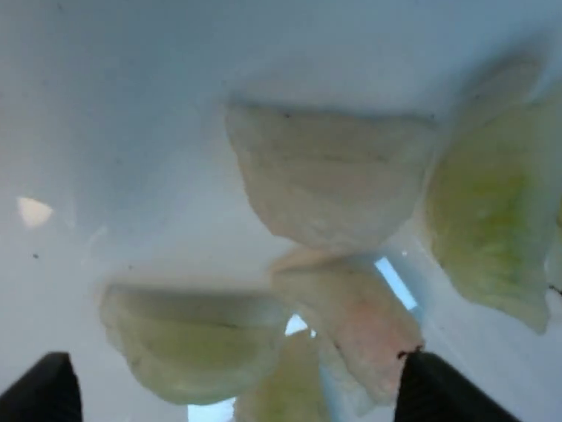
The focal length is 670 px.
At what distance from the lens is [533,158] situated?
0.15 metres

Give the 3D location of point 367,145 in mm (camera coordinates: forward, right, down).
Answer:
(151, 19, -14)

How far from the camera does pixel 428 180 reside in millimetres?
161

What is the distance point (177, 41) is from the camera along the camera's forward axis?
12.9cm

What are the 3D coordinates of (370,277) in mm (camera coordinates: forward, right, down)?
(171, 23, 17)

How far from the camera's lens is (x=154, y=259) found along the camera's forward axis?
155 millimetres

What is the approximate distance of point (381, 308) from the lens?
0.562 ft

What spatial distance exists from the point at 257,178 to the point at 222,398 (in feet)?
0.20

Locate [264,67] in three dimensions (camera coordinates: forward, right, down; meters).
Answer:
(0.135, -0.003, -0.028)

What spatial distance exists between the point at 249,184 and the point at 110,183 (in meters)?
0.03

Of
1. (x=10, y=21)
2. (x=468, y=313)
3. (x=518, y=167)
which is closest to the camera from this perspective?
(x=10, y=21)

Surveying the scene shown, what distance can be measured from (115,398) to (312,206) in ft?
0.23

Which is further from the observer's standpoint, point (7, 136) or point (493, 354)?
point (493, 354)

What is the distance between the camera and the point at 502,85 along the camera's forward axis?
0.497 ft

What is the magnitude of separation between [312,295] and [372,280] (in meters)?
0.02

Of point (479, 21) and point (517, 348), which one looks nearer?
point (479, 21)

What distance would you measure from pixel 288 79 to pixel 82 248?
0.194 ft

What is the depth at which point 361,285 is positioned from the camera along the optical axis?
170 mm

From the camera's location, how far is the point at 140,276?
0.511 ft

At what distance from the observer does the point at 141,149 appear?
14.1cm

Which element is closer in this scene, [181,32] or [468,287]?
[181,32]

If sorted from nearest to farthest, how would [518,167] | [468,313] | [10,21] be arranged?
[10,21] → [518,167] → [468,313]

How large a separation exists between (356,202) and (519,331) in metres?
0.07
